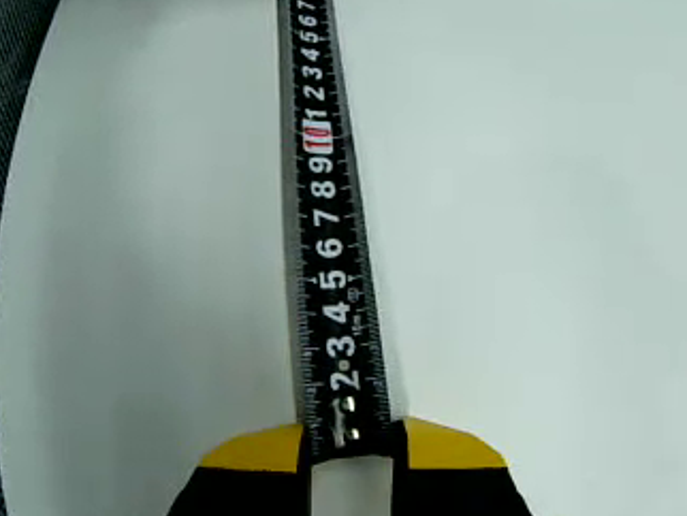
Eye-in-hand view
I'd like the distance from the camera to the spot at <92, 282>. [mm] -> About 150 mm from the camera.
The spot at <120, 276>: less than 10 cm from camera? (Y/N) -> N.
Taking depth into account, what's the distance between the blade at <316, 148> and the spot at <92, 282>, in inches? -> Just about 3.8 in.
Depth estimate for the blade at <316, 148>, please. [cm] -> The depth is 14.5 cm.
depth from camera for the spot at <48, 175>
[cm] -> Depth: 16.3 cm.
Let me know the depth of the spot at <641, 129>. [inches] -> About 5.9 in from the camera.
